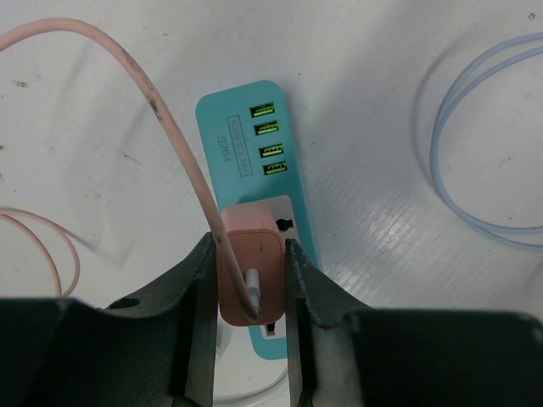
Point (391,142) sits 198 millimetres from the camera.
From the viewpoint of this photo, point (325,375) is 55 millimetres away.
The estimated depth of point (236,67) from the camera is 202 millimetres.
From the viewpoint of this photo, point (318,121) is 202 millimetres away.
